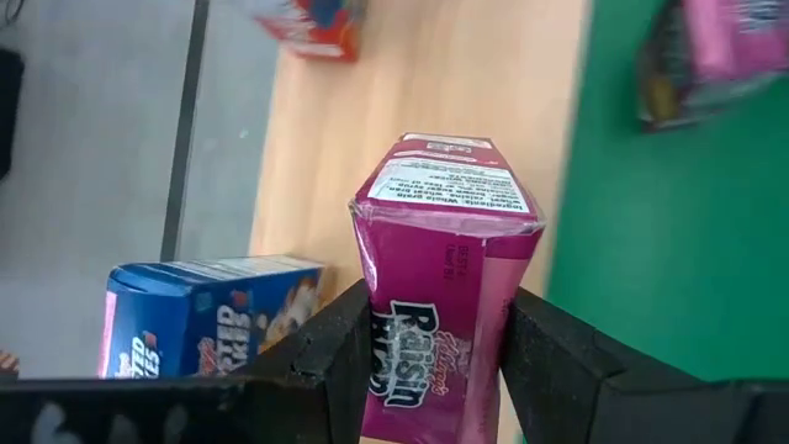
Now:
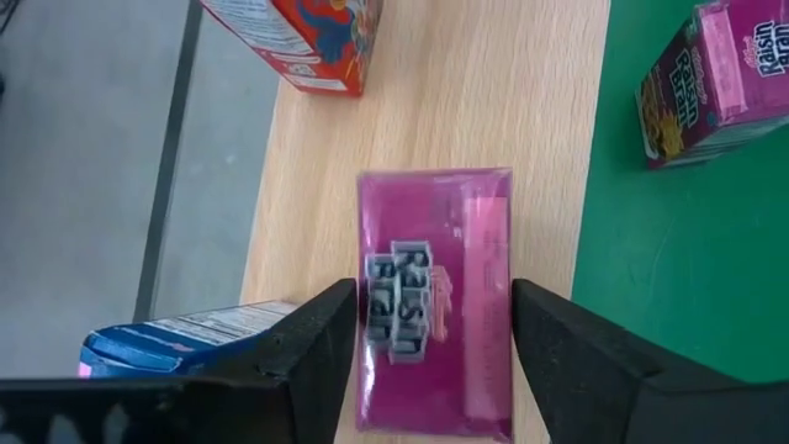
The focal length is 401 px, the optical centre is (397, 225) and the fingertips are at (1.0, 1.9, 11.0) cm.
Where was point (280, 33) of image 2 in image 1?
[278, 1]
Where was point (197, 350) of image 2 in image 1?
[205, 282]
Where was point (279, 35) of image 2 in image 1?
[277, 1]
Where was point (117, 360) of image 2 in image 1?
[137, 289]
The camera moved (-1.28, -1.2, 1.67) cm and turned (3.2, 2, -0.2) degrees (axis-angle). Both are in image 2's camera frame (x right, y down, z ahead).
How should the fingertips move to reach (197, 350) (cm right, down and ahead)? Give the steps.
In image 1: (205, 282)
Lens distortion: small
Corrected for the turn = (205, 282) rotated by (-3.2, -2, 0.2) degrees = (185, 306)
Parallax in y = 306 − 350 = -44 px
Pixels from centre = 306 − 225 = 81 px
Depth = (focal length × move down − pixels from centre × move ahead) ÷ parallax = (401 × (-1.2) − 81 × 1.67) ÷ (-44) = (-481.2 − 135.27) ÷ (-44) = -616.47 ÷ (-44) = 14.0 cm
Right of the camera = (x − centre x) × depth ÷ focal length = (197 − 397) × 14.0 ÷ 401 = -7.0 cm
Down from the camera = (y − centre y) × depth ÷ focal length = (350 − 225) × 14.0 ÷ 401 = 4.4 cm
Offset = (right, down, depth) − fingertips = (-7.0, 4.4, 14.0) − (1.0, 1.9, 11.0) = (-8.0, 2.5, 3.0) cm
Between the fingers? no
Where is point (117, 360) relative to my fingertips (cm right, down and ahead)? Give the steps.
In image 1: (137, 289)
Lens distortion: small
Corrected for the turn = (137, 289) rotated by (-3.2, -2, 0.2) degrees = (113, 313)
Parallax in y = 313 − 360 = -47 px
Pixels from centre = 313 − 225 = 88 px
Depth = (focal length × move down − pixels from centre × move ahead) ÷ parallax = (401 × (-1.2) − 88 × 1.67) ÷ (-47) = (-481.2 − 146.96) ÷ (-47) = -628.16 ÷ (-47) = 13.4 cm
Right of the camera ≈ -9.5 cm
Down from the camera ≈ 4.6 cm
Offset = (right, down, depth) − fingertips = (-9.5, 4.6, 13.4) − (1.0, 1.9, 11.0) = (-10.5, 2.7, 2.4) cm
Between the fingers? no
